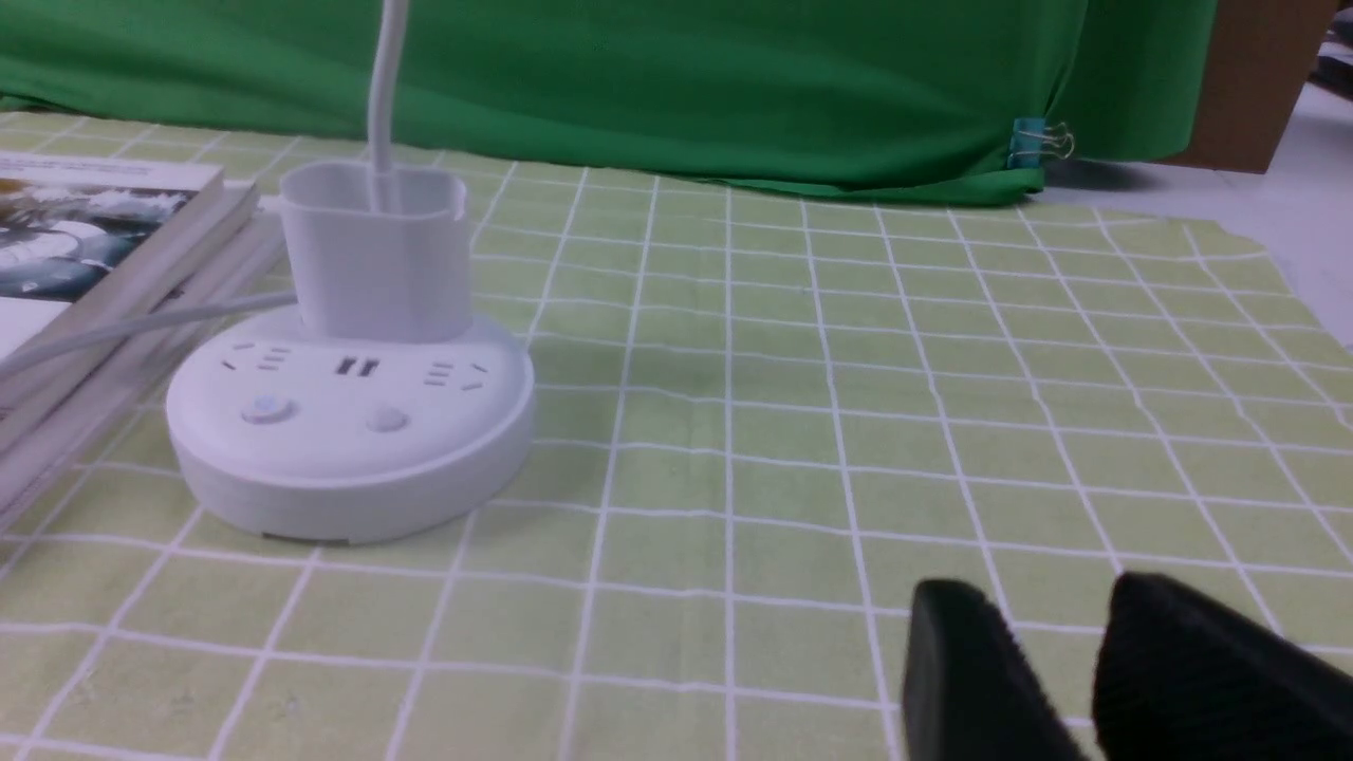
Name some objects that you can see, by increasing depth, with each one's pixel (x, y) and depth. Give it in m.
- white plastic device: [374, 406]; 0.353 m
- green cloth: [761, 423]; 0.423 m
- magazine: [86, 244]; 0.425 m
- green cloth: [865, 99]; 0.638 m
- binder clip: [1032, 141]; 0.649 m
- brown cardboard box: [1262, 53]; 0.724 m

